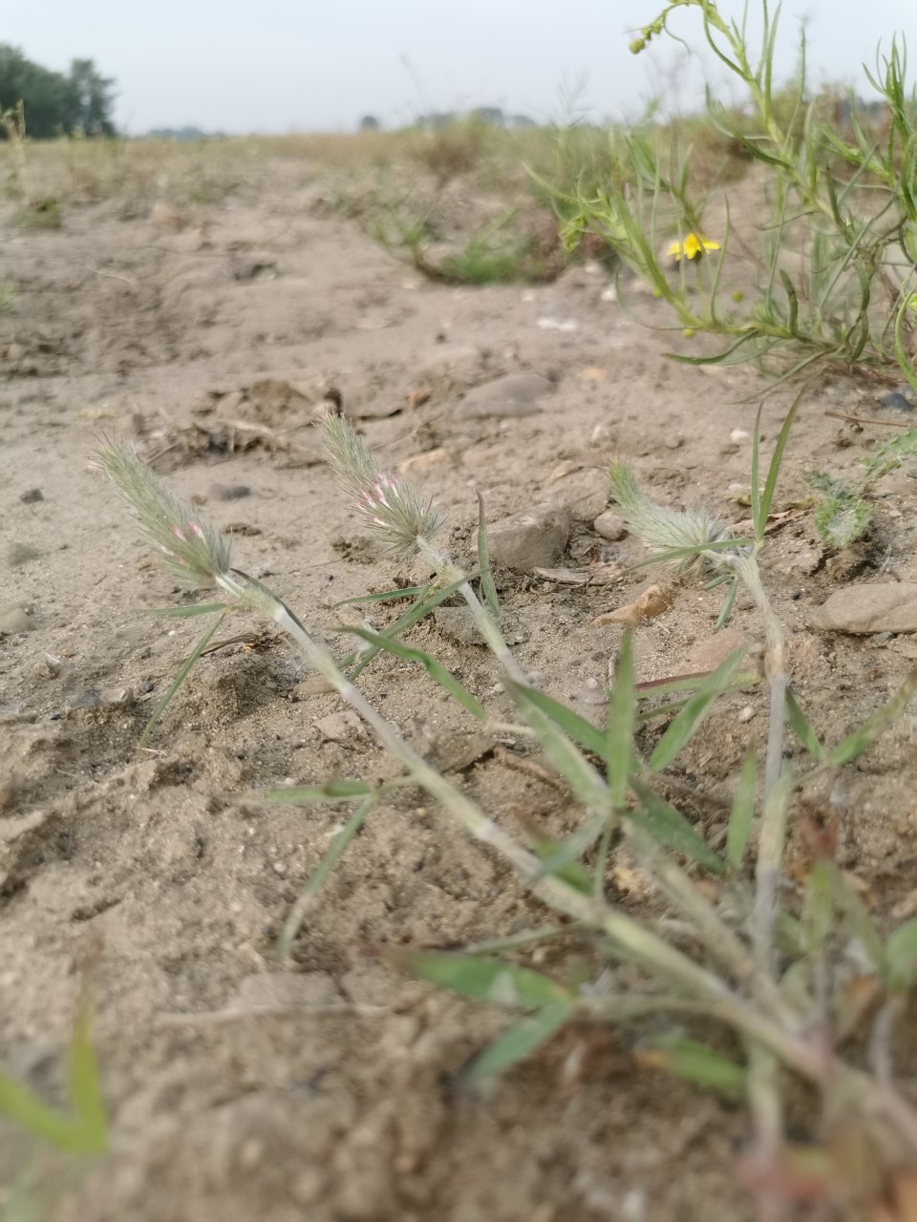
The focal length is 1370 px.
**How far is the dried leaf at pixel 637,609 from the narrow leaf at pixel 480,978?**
roughly 192 mm

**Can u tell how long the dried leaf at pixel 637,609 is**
roughly 28 mm

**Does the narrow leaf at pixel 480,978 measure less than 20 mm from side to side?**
yes

